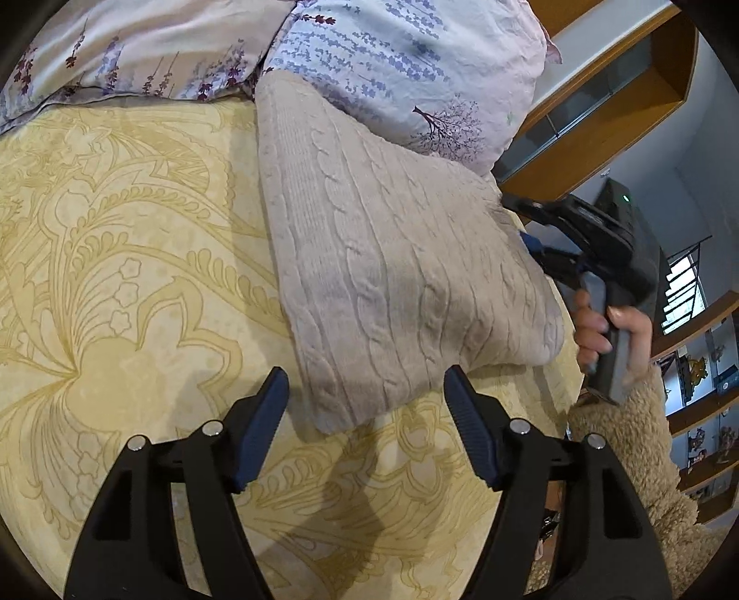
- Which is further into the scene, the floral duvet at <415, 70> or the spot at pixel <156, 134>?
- The floral duvet at <415, 70>
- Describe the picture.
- A beige cable-knit item lies on a yellow patterned bed next to floral pillows, with an open black gripper in front and a person's hand holding another gripper device at the right.
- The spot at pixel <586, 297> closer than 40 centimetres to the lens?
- Yes
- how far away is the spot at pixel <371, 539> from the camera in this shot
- 10.2 centimetres
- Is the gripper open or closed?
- It is open.
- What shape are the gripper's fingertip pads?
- The fingertip pads are elongated with rounded ends.
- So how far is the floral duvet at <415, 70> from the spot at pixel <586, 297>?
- 27.5 centimetres
